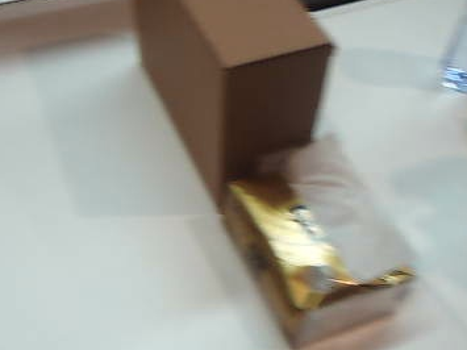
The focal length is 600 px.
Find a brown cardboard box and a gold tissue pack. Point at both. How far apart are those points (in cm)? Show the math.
Brown cardboard box: at (234, 54), depth ≈ 43.3 cm
Gold tissue pack: at (329, 279), depth ≈ 44.5 cm
Difference across the image ≈ 18.0 cm
Depth difference = 44.5 - 43.3 = 1.2 cm
Distance = sqrt(difference across the image^2 + depth difference^2) = sqrt(18.0^2 + 1.2^2) = 18.0 cm
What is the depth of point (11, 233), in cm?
53.6
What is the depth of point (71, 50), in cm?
70.1
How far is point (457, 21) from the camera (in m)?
0.772
